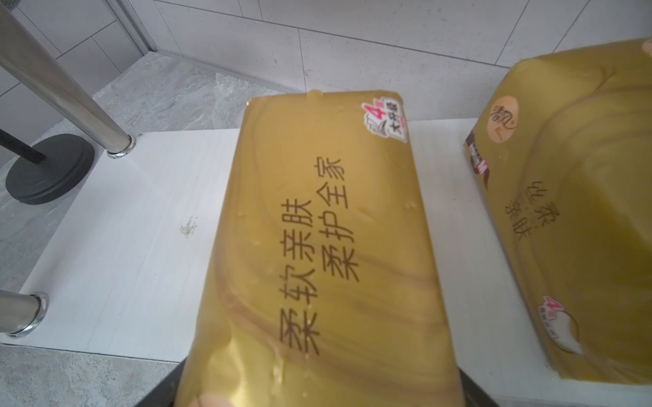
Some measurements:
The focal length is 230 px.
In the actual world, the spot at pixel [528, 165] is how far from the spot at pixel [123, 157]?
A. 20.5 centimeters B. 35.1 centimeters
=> B.
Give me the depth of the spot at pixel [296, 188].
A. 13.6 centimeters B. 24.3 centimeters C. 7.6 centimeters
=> C.
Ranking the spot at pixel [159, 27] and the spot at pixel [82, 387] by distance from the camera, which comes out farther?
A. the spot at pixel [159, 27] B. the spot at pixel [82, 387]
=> A.
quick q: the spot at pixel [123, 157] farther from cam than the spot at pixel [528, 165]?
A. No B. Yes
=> B.
